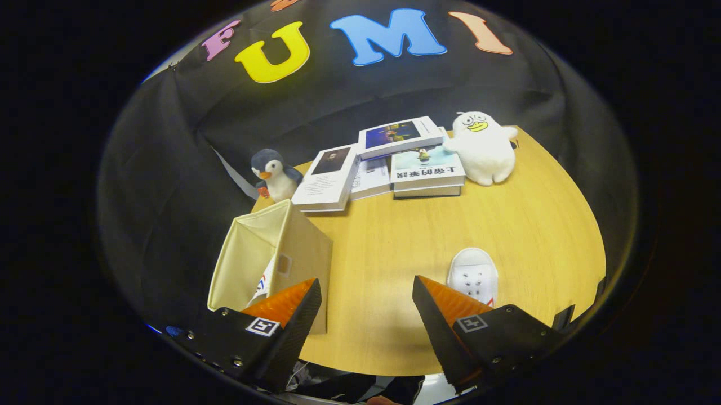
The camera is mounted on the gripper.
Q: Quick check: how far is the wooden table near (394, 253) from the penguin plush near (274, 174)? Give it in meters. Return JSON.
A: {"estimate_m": 0.417}
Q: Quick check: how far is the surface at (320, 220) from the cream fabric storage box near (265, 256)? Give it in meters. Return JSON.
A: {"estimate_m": 0.192}
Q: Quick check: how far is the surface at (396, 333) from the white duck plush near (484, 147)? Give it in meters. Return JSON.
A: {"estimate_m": 0.468}
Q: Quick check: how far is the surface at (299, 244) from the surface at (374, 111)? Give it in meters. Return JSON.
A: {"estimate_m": 0.634}
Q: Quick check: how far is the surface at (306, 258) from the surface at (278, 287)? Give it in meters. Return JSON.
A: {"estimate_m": 0.102}
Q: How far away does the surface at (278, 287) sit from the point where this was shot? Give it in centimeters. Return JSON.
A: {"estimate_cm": 21.5}
